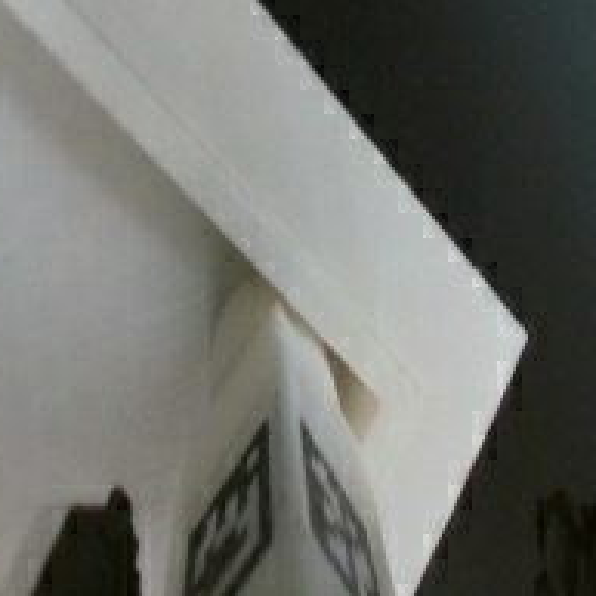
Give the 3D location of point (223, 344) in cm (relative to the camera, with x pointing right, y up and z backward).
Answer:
(-1.9, -0.7, -12.7)

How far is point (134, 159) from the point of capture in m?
0.13

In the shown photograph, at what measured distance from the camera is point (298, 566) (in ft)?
0.22

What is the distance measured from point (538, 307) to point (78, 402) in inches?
5.44

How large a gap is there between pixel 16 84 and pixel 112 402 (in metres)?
0.05

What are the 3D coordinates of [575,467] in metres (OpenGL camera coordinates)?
(0.094, -0.032, -0.164)

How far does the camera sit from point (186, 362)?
0.14 metres

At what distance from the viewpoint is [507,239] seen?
14.5cm

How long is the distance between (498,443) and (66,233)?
13.5cm

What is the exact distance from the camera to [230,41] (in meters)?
0.10

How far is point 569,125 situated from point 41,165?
0.478ft

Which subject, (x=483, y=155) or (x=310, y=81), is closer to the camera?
(x=310, y=81)

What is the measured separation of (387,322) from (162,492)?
0.08 metres

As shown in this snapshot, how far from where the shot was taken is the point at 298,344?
4.41 inches

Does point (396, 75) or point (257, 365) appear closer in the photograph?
point (257, 365)

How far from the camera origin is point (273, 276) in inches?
4.37

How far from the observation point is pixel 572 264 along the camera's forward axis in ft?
0.49

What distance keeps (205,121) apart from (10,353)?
0.07 metres

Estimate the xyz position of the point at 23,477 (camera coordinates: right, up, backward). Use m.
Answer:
(-0.079, -0.029, -0.143)

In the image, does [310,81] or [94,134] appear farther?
[94,134]

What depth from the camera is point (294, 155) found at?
10.6 centimetres

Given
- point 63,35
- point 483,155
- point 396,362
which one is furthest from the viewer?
point 483,155

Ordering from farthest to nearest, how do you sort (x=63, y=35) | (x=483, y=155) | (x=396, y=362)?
1. (x=483, y=155)
2. (x=396, y=362)
3. (x=63, y=35)
